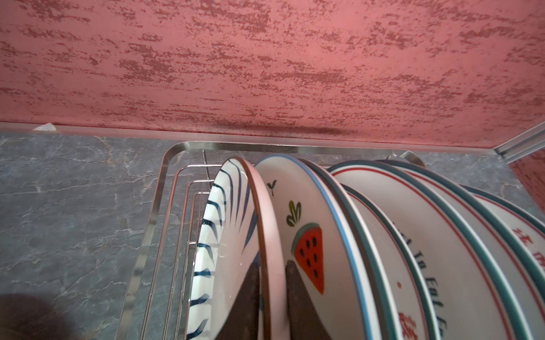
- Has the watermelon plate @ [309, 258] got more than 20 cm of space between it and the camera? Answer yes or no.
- no
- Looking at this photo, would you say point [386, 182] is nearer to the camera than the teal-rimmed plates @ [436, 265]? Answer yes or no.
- no
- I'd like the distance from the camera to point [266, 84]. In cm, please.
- Maybe 28.8 cm.
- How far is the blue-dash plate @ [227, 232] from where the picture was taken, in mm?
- It's roughly 180 mm from the lens.
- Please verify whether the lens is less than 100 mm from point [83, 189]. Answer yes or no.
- no
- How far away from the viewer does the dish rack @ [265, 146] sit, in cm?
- Somewhere near 35.5 cm.
